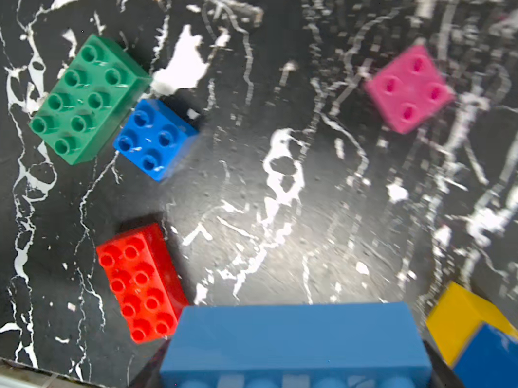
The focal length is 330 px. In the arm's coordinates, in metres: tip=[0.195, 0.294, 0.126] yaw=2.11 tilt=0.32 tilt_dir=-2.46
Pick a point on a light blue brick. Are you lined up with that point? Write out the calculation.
Light blue brick: pixel (294, 335)
Where the gripper would land: (303, 355)
Error right in the picture ~ -0.001 m
Error up in the picture ~ 0.017 m
Picture right, in the arm's axes = (cos(yaw), sin(yaw)) = (cos(2.11), sin(2.11)) = (-0.513, 0.858)
Picture up, in the arm's axes = (-sin(yaw), cos(yaw)) = (-0.858, -0.513)
Move = error right * picture right + error up * picture up = -0.001 * (-0.513, 0.858) + 0.017 * (-0.858, -0.513) = (-0.014, -0.010) m
New position = tip + move = (0.195, 0.294) + (-0.014, -0.010) = (0.181, 0.284) m
Length of the move = sqrt((-0.014)**2 + (-0.010)**2) = 0.017 m
Lined up (within 0.02 m)? 0.017 < 0.02, so yes
